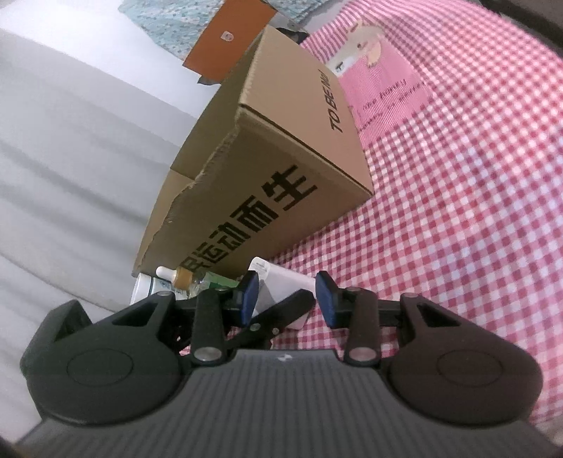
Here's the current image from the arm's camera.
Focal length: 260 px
[request] Estimate how far from the lens the point at column 213, row 194 is. Give it in inches. Tell me briefly.
[reply] The camera is 7.1 inches from the point at column 213, row 194.
[request] What's farther from the viewpoint: the point at column 356, row 60 or the point at column 214, row 130? Tell me briefly.
[reply] The farther one is the point at column 214, row 130.
[request] What depth does the camera see the point at column 219, row 41 at? Give it in inches. Tell me briefly.
[reply] The camera is 38.1 inches from the point at column 219, row 41.
[request] Please tell me the depth of the point at column 172, row 37 as seen from the camera. Give it in inches. Tell me briefly.
[reply] 57.5 inches, roughly.
[request] camera to the point at column 100, row 172 distance pls
Give it in inches. Tell me briefly.
[reply] The camera is 46.2 inches from the point at column 100, row 172.
[request] distance camera the point at column 381, row 283
Give it in inches. Tell me briefly.
[reply] Roughly 5.9 inches.
